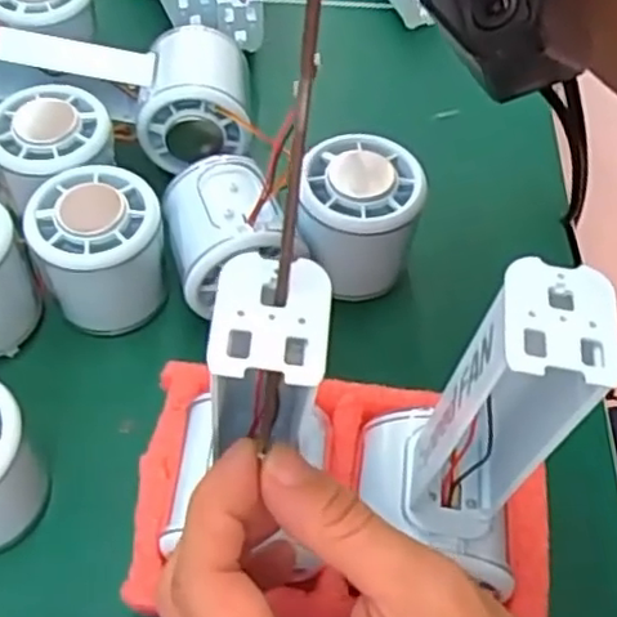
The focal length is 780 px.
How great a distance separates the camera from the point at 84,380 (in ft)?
1.169

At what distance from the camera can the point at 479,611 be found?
0.611 feet

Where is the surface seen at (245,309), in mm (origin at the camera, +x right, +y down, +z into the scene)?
(-14, 0, 175)

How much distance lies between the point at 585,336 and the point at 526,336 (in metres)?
0.014

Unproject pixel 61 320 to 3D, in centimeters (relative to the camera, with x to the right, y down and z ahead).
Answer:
(-11.7, 0.5, 36.2)

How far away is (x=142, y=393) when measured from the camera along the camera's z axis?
1.173 ft

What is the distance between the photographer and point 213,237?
327mm

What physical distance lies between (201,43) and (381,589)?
0.312 metres

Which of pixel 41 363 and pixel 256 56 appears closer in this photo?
pixel 41 363

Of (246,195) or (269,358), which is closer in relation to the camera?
(269,358)

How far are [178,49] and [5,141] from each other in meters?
0.105

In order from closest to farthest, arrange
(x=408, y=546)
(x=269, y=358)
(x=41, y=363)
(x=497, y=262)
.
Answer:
1. (x=269, y=358)
2. (x=408, y=546)
3. (x=41, y=363)
4. (x=497, y=262)

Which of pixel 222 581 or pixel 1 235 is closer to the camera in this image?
pixel 222 581

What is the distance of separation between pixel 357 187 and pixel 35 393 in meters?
0.172

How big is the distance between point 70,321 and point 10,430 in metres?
0.094

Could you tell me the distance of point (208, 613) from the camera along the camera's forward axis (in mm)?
175

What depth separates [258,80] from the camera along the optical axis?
0.479 metres

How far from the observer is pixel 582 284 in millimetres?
185

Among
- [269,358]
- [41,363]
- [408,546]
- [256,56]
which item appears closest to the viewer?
[269,358]

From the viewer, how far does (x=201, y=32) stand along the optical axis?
1.333ft

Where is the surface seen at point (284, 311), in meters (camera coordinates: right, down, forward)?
(-0.006, 0.001, 0.175)

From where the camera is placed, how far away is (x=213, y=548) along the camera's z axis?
7.16 inches

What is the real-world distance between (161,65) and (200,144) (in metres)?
0.046
